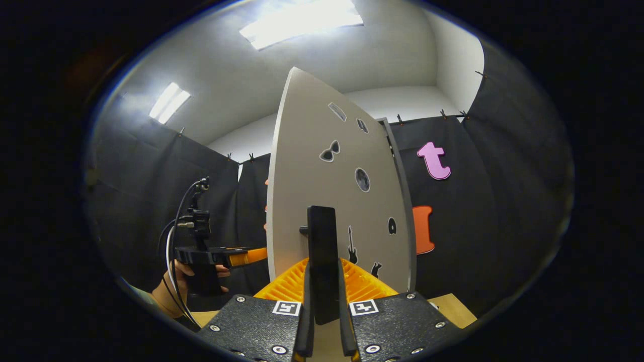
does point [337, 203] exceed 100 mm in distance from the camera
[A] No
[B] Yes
[B] Yes
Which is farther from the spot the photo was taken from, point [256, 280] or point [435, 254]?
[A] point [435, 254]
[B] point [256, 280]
[B] point [256, 280]
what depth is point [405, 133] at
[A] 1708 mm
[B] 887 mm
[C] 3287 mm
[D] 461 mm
[B] 887 mm
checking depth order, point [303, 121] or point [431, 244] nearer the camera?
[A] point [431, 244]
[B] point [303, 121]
[B] point [303, 121]
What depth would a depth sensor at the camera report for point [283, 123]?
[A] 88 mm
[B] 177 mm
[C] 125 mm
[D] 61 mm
[B] 177 mm
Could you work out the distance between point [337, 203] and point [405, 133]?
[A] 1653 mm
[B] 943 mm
[B] 943 mm
